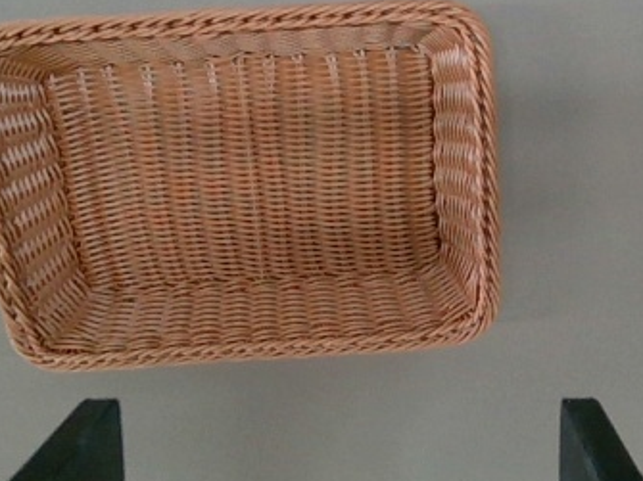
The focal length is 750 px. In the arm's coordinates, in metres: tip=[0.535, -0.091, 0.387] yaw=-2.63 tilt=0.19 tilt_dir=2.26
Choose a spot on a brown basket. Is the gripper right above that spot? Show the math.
Brown basket: pixel (258, 183)
Spot straight below the gripper: (356, 78)
Error right in the image ≈ -0.075 m
Error up in the image ≈ -0.076 m
Image right, in the arm's axes = (cos(yaw), sin(yaw)) = (cos(-2.63), sin(-2.63)) = (-0.872, -0.490)
Image up, in the arm's axes = (-sin(yaw), cos(yaw)) = (0.490, -0.872)
Move = error right × image right + error up × image up = -0.075 × (-0.872, -0.490) + (-0.076) × (0.490, -0.872) = (0.028, 0.103) m
New position = tip + move = (0.535, -0.091) + (0.028, 0.103) = (0.563, 0.012) m
Length of the move = √(0.028² + 0.103²) = 0.107 m
Lined up (within 0.02 m)? 0.107 ≥ 0.02, so no
